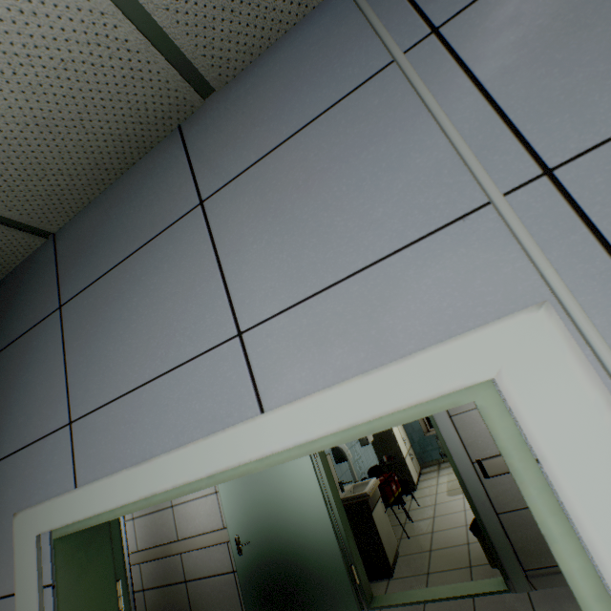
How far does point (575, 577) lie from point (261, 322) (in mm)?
790

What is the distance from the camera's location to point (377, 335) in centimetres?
72

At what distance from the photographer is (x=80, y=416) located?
3.67ft

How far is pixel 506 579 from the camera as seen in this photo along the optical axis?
296 cm

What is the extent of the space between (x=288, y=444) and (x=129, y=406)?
0.61m

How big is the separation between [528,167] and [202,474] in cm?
108

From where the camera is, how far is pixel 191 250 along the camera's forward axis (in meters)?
1.02

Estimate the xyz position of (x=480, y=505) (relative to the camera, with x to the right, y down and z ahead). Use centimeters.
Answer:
(179, 205, 313)

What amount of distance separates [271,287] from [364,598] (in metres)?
4.31

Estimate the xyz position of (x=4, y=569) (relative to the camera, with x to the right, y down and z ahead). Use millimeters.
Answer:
(-1143, 1002, 1159)

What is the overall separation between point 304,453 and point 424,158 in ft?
2.55

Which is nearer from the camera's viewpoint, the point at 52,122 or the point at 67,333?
the point at 52,122

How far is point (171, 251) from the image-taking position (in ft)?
3.49

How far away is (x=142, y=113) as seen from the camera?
3.54ft

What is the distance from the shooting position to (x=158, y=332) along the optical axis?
3.36ft

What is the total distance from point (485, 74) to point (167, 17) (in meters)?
0.88

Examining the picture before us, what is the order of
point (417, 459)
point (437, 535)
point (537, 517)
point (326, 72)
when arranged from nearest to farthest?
point (537, 517) → point (326, 72) → point (437, 535) → point (417, 459)

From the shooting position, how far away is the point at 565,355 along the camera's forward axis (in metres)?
0.55

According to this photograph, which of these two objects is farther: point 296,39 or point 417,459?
point 417,459

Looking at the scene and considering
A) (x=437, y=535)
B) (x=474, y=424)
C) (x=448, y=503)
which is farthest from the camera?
(x=448, y=503)

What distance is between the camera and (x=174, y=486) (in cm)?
87

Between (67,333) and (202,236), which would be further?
(67,333)

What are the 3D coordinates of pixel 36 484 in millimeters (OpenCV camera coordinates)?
(-1022, 681, 1162)
